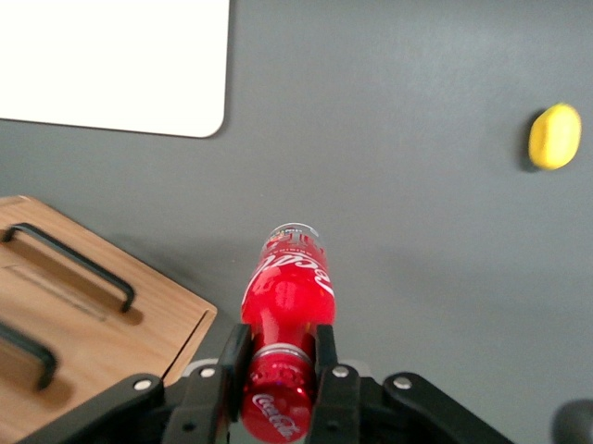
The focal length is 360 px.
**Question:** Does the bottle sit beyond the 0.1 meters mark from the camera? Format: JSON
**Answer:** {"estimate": true}

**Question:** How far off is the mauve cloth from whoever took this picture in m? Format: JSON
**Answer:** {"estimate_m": null}

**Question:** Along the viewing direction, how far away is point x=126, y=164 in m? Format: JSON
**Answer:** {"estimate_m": 0.521}

